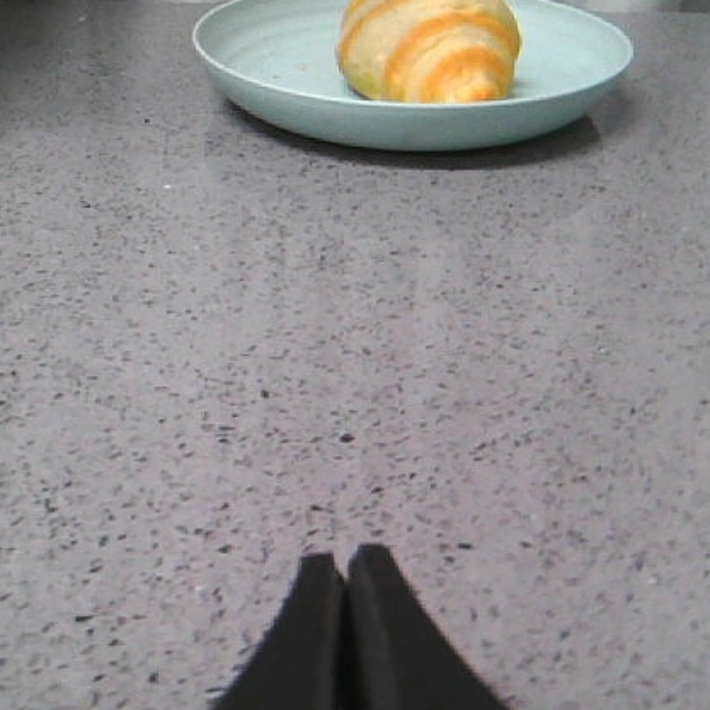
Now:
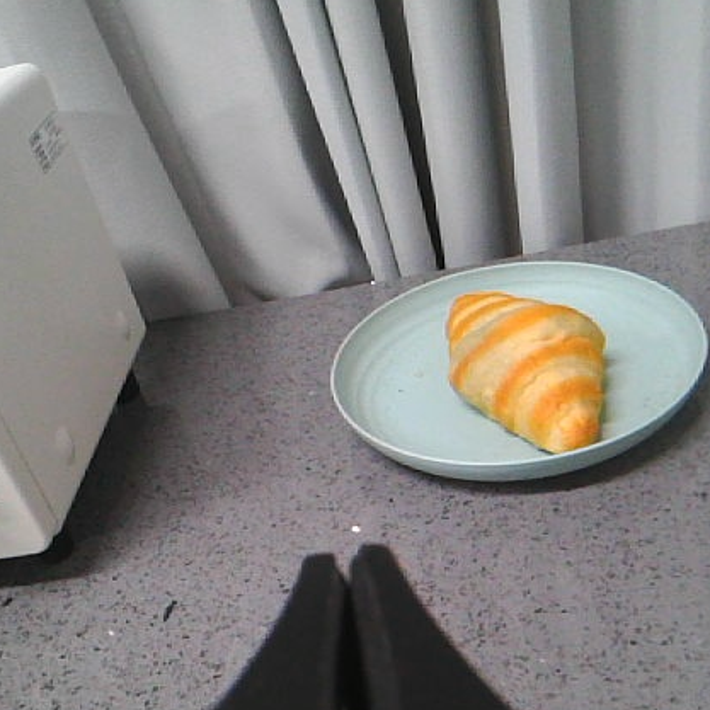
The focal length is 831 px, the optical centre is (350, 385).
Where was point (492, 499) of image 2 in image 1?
[362, 167]
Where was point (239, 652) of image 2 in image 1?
[6, 247]
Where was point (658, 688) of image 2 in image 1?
[520, 321]
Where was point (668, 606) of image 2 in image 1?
[545, 263]
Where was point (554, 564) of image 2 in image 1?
[421, 221]
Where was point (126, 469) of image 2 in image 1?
out of view
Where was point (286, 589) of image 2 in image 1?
[88, 206]
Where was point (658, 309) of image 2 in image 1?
[581, 41]
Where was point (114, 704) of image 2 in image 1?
out of view
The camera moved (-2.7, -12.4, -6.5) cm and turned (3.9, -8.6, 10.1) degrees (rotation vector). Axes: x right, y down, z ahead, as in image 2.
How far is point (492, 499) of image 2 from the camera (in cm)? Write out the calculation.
Same point in image 1: (362, 167)
Lens distortion: small
Without the rotation = (362, 167) rotated by (-3.9, 8.6, -10.1) degrees = (453, 215)
Shift in y = 215 - 499 = -284 px
Pixels from centre = 215 - 385 = -170 px
Depth = (focal length · move down - pixels from centre · move ahead) / shift = (831 · (-12.4) - (-170) · (-6.5)) / (-284) = (-10304.4 - 1105) / (-284) = -11409.4 / (-284) = 40.2 cm
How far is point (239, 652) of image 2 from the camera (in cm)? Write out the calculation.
Same point in image 1: (6, 247)
Lens distortion: small
Without the rotation = (6, 247) rotated by (-3.9, 8.6, -10.1) degrees = (133, 358)
Shift in y = 358 - 652 = -294 px
Pixels from centre = 358 - 385 = -27 px
Depth = (focal length · move down - pixels from centre · move ahead) / shift = (831 · (-12.4) - (-27) · (-6.5)) / (-294) = (-10304.4 - 175.5) / (-294) = -10479.9 / (-294) = 35.6 cm
